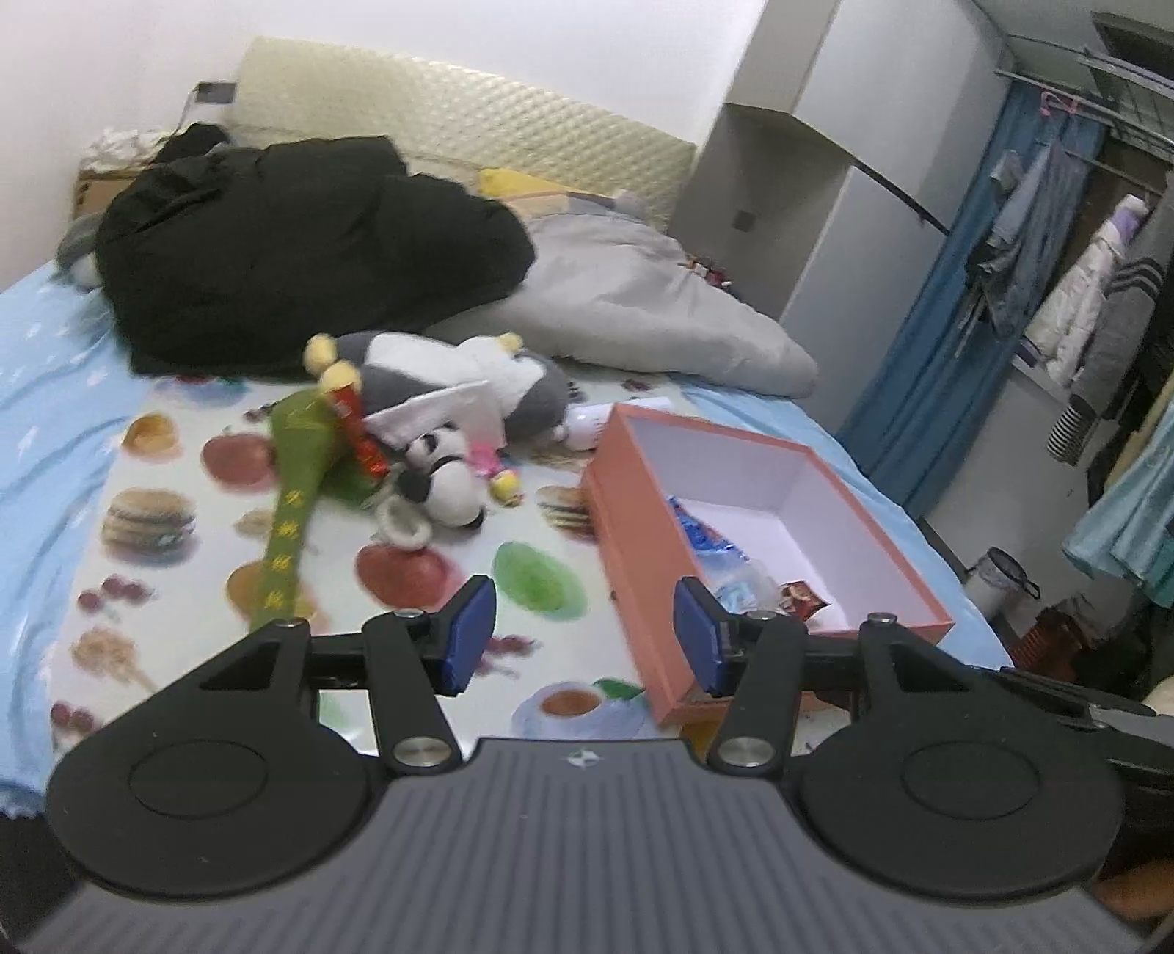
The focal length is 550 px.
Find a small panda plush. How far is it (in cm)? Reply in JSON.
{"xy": [438, 481], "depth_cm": 49.4}
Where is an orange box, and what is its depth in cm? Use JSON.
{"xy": [768, 494], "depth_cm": 75.0}
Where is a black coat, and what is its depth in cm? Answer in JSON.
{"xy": [230, 256], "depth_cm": 54.9}
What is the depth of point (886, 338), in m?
2.302
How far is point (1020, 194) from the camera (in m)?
1.058
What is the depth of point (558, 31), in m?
1.618
